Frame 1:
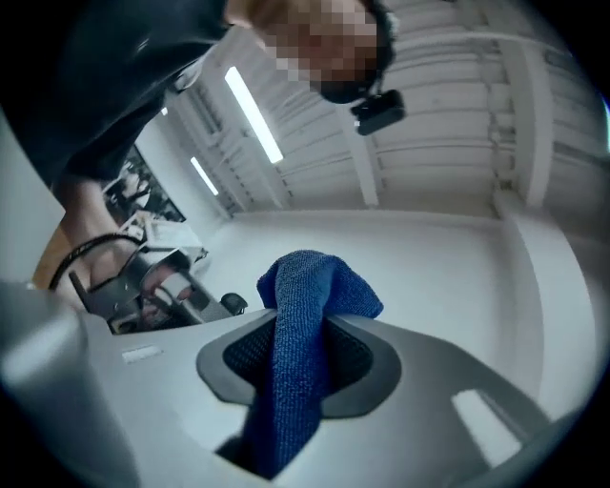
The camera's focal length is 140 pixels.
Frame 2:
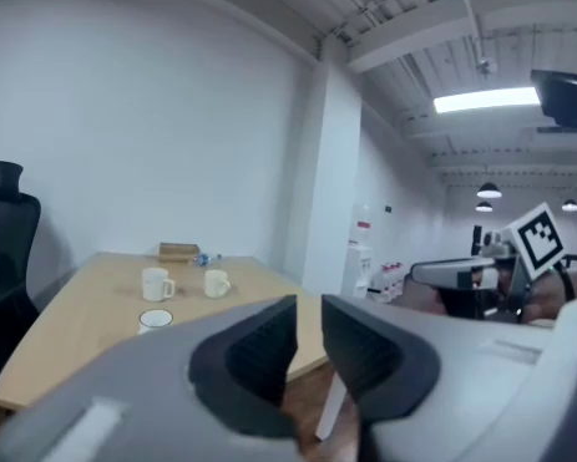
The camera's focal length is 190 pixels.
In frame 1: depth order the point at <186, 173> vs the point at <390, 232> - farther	point at <186, 173>
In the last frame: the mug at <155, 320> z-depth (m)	0.37
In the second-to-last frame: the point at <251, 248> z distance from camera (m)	2.11
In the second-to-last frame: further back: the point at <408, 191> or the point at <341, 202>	point at <341, 202>
